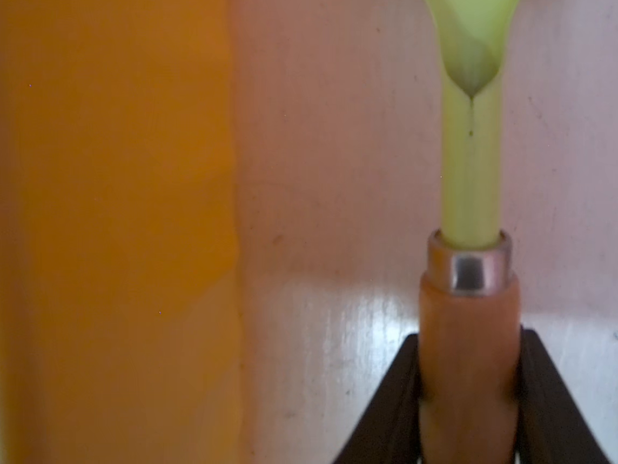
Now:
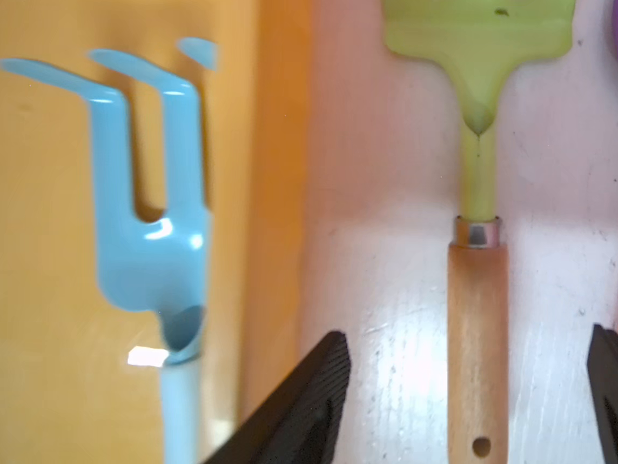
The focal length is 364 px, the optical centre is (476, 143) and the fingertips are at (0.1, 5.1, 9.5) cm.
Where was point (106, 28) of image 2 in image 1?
out of view
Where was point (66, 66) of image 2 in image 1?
out of view
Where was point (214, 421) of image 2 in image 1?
out of view
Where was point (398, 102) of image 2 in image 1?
[361, 54]
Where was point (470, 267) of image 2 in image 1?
[454, 330]
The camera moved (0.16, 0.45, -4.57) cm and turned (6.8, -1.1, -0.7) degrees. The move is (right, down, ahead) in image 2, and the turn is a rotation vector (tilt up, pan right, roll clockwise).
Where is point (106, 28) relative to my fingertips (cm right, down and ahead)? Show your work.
In image 1: out of view, so can't triangulate
Estimated depth ≈ 13.9 cm
Right of the camera ≈ -14.2 cm
Down from the camera ≈ -4.1 cm
From the fingertips = (right, down, depth) - fingertips = (-14.2, -4.1, 13.9) - (0.1, 5.1, 9.5) = (-14.3, -9.2, 4.4) cm
Between the fingers? no
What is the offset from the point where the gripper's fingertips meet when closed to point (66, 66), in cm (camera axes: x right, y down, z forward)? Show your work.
In image 1: out of view, so can't triangulate
Estimated depth ≈ 13.9 cm
Right of the camera = (x - centre x) · depth / focal length = (66 - 476) · 13.9 / 364 = -15.7 cm
Down from the camera = (y - centre y) · depth / focal length = (66 - 143) · 13.9 / 364 = -2.9 cm
From the fingertips = (right, down, depth) - fingertips = (-15.7, -2.9, 13.9) - (0.1, 5.1, 9.5) = (-15.8, -8.0, 4.4) cm
Between the fingers? no
